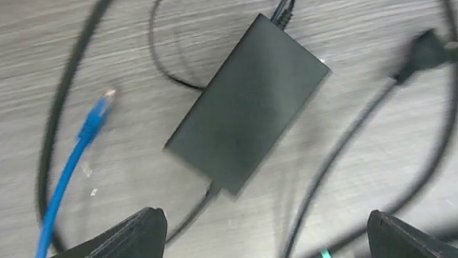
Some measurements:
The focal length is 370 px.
Input: How far should the hand move laterally to line up with the blue connector seen at (98, 115) in metres?
Output: left by 0.117 metres
Input: Sideways adjustment for the black connector seen at (429, 53) in metres?
Output: right by 0.110 metres
Input: I want to know how far the blue connector seen at (98, 115) is from the camera. (Unit: metres)
Output: 0.254 metres
Input: What's the range from the camera to the black connector seen at (429, 53) in metres?
Output: 0.253 metres
